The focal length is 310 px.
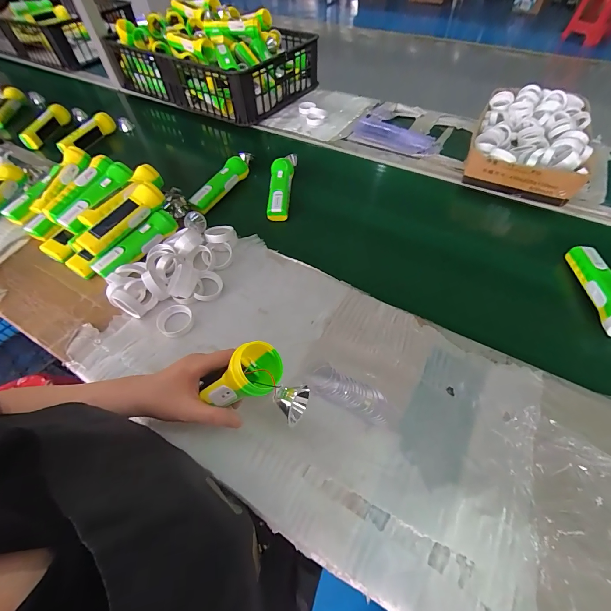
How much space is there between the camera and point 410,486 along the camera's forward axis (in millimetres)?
355

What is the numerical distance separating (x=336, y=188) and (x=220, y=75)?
33.8cm

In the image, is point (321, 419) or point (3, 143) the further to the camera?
point (3, 143)

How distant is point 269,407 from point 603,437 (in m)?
0.41

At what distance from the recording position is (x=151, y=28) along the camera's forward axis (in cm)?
61.3

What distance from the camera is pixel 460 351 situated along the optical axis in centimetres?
44.1

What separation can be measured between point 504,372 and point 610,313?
0.18m

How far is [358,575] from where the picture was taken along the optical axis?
0.32 metres

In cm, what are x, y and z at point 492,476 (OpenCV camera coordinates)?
(22.0, 20.0, 35.6)

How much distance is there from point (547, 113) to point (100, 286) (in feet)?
3.05

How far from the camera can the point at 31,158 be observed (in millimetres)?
647

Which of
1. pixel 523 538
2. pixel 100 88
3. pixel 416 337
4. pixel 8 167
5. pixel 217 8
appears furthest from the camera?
pixel 100 88

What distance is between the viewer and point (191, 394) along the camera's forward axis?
0.33m

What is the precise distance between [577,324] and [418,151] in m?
0.47

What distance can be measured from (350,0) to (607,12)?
1.38 m

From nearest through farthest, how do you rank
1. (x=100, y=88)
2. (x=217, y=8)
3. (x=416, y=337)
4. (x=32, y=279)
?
(x=416, y=337)
(x=32, y=279)
(x=217, y=8)
(x=100, y=88)

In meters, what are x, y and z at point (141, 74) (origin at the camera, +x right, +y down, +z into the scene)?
(-0.374, -0.531, 0.702)

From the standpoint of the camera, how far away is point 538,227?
1.982 feet

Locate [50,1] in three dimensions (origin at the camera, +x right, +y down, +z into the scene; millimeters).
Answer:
(-592, -706, 715)

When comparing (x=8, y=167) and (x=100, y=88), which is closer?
(x=8, y=167)

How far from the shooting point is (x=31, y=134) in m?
0.65

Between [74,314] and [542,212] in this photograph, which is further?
[542,212]

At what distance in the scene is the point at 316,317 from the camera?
484mm
